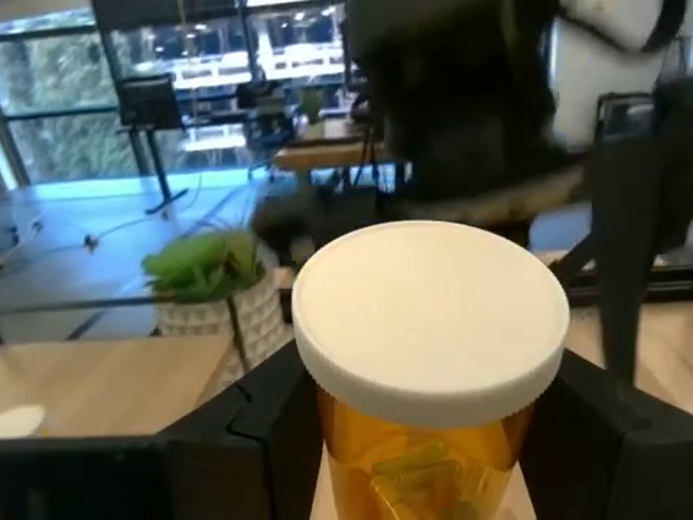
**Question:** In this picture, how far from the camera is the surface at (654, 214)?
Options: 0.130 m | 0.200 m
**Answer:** 0.130 m

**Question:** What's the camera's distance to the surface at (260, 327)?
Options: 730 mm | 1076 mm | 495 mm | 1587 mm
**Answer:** 495 mm

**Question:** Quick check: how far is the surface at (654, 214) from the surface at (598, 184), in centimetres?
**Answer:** 1.7 cm

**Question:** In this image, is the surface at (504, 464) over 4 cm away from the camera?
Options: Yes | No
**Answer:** Yes

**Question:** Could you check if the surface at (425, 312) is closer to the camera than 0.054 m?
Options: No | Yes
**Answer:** No

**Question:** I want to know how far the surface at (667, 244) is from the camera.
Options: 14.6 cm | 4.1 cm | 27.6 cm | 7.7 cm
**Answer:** 14.6 cm

